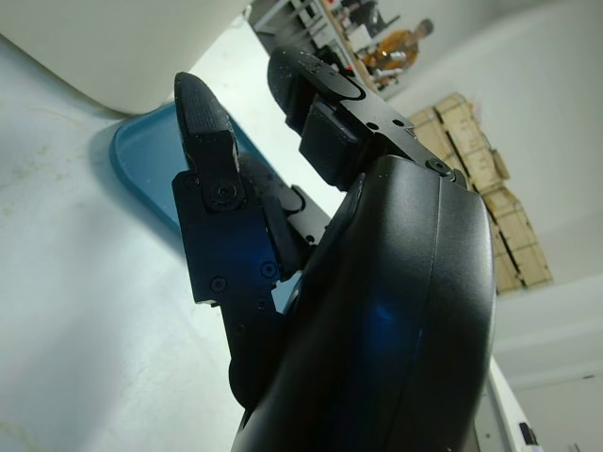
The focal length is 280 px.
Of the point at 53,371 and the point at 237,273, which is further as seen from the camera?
the point at 53,371

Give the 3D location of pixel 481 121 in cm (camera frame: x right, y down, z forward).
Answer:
(231.0, -121.7, 341.6)

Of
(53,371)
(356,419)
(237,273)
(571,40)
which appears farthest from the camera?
(571,40)

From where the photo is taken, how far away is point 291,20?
3651mm

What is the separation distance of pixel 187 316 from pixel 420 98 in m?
4.200

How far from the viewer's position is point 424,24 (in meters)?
3.462

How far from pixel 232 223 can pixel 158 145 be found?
18.0 centimetres

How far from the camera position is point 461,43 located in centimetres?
343.4

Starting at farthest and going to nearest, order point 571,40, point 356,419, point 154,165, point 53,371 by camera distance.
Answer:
point 571,40 > point 154,165 > point 53,371 > point 356,419

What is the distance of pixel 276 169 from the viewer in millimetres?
374

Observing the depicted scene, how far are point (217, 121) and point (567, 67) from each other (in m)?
4.501

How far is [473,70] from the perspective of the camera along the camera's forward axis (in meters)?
3.404

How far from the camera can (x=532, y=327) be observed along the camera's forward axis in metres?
3.314

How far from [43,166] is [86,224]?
0.128ft

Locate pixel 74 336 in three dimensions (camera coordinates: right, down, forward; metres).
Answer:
(-0.107, 0.057, 0.138)

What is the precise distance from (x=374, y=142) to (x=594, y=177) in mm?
4434

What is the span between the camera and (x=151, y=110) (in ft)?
0.701

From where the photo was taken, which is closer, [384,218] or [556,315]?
[384,218]

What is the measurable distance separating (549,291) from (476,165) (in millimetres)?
1706

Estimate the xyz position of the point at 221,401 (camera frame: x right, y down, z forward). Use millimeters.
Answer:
(-45, 118, 184)

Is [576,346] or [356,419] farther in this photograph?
[576,346]

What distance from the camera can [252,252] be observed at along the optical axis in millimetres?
79

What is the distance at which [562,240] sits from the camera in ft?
10.620
